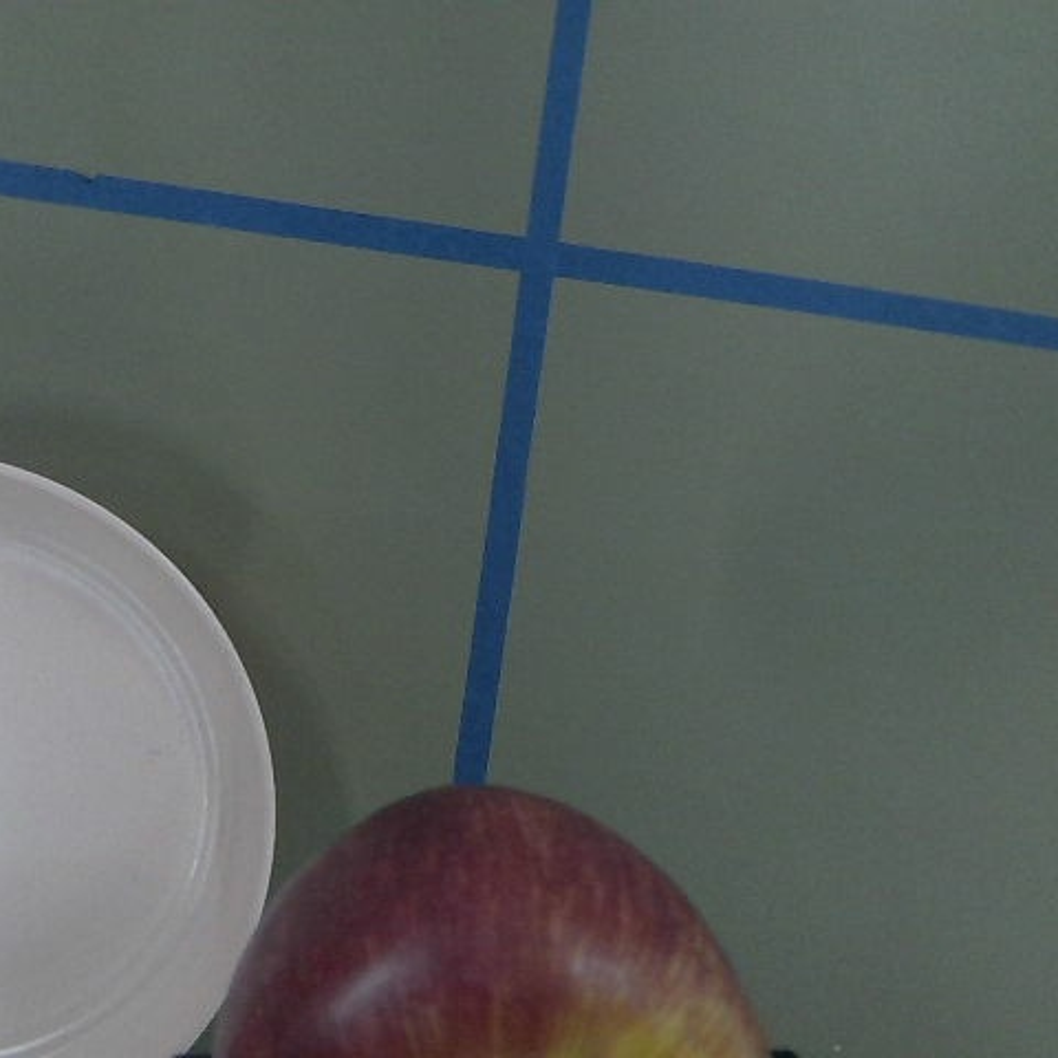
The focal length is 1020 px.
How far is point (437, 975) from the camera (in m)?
0.146
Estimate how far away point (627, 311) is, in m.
0.312
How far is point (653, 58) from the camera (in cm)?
30.8
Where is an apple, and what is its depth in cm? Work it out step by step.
Location: (481, 924)
Endpoints: (261, 921), (704, 921)
Apparent span = 704 − 261 = 443 px
Physical span ≈ 7.1 cm
Depth = focal length × physical span / apparent span = 1020 × 7.1 / 443 = 16.3 cm
